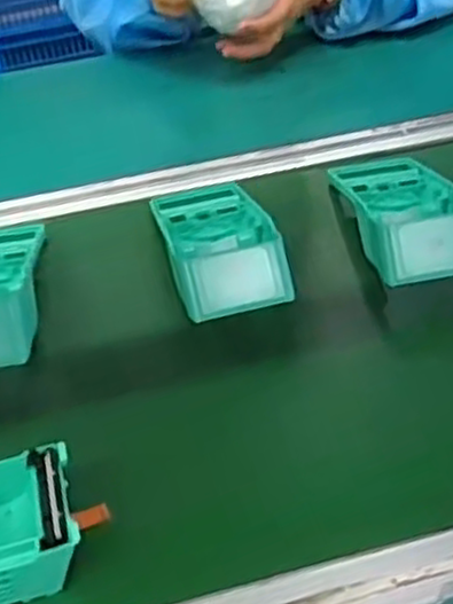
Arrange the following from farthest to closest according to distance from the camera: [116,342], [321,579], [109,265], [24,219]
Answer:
1. [24,219]
2. [109,265]
3. [116,342]
4. [321,579]

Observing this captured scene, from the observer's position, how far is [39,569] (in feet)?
1.39

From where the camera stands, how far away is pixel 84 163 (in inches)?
37.87

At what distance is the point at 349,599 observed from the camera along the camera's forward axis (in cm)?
40.8

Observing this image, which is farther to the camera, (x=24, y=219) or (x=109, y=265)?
(x=24, y=219)

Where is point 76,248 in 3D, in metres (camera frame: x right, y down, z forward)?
(-0.129, -0.046, 0.705)

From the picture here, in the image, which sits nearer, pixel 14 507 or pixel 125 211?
pixel 14 507

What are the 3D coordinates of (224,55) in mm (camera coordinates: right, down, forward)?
(-2, -288, 953)

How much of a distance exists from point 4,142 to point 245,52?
0.30 metres

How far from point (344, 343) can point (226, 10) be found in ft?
1.50

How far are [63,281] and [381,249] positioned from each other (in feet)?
0.85

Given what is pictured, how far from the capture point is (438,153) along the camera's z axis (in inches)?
40.93

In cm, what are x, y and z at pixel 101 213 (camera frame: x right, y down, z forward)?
(-11.3, -8.0, 74.4)

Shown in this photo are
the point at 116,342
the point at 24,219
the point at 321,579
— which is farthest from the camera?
the point at 24,219

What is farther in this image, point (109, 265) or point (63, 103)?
point (63, 103)

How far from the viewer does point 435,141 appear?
0.82 metres

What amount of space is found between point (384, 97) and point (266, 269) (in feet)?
1.51

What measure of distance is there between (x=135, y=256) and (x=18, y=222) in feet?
0.46

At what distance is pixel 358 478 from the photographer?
63.5 centimetres

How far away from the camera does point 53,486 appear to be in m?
0.46

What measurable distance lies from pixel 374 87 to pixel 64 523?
706 millimetres

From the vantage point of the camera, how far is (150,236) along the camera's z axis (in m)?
0.69

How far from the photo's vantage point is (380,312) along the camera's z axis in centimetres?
60.8
